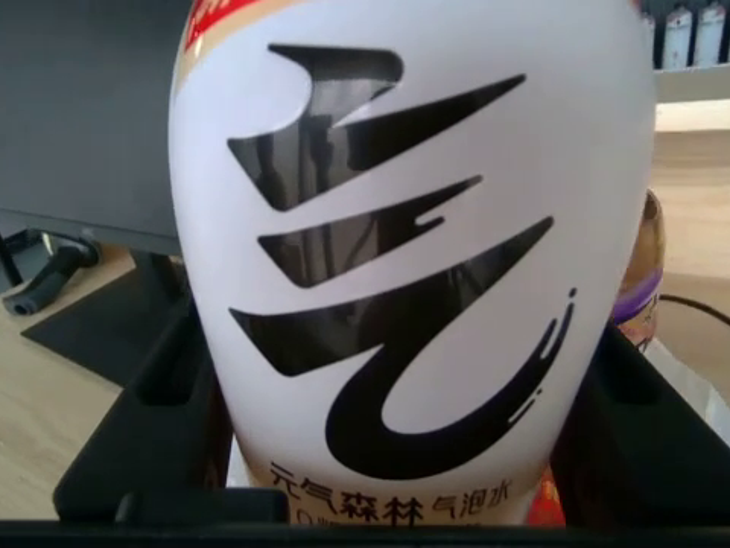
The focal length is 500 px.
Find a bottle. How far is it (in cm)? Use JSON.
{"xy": [409, 169], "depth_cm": 5.4}
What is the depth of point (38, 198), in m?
0.535
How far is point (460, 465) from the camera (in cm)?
7.3
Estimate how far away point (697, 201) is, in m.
0.415
